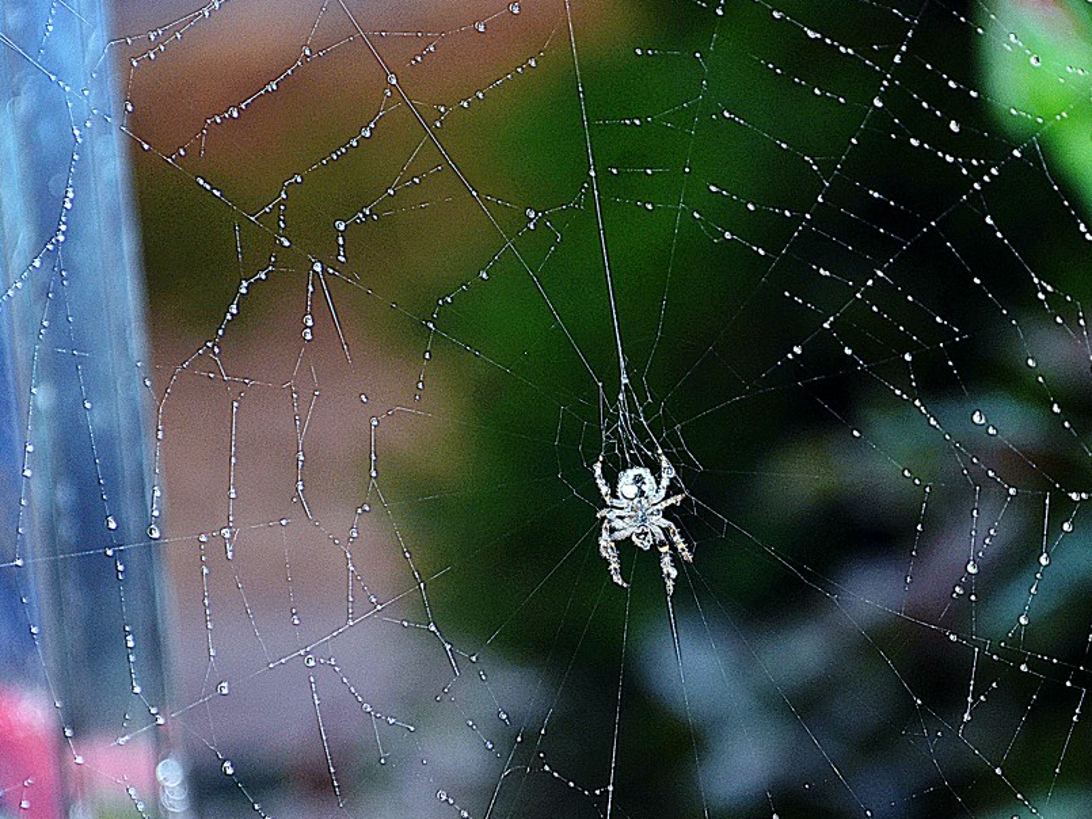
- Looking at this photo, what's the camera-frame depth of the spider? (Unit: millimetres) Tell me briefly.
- It's roughly 182 mm from the lens.
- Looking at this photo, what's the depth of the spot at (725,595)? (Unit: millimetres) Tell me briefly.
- It's roughly 186 mm from the lens.
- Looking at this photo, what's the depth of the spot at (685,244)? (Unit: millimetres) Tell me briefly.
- It's roughly 176 mm from the lens.
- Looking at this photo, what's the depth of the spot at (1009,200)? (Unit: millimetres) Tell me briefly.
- It's roughly 178 mm from the lens.
